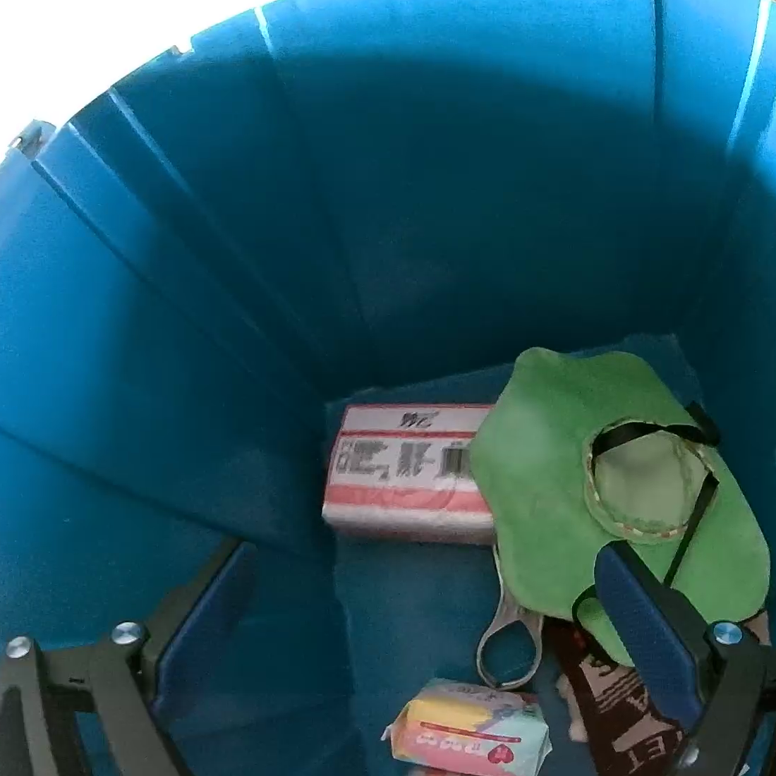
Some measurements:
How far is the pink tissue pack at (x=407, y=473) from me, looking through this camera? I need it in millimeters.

Close to 277 millimeters.

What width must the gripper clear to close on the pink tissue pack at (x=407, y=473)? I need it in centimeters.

9.6 centimeters, roughly.

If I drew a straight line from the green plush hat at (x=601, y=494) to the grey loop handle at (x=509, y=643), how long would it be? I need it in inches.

Estimated: 4.6 inches.

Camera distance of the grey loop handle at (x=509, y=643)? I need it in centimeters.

Roughly 25.7 centimeters from the viewpoint.

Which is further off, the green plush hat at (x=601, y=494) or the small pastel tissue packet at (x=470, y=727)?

I think the green plush hat.

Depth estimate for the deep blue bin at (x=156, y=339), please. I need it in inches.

Close to 6.5 inches.

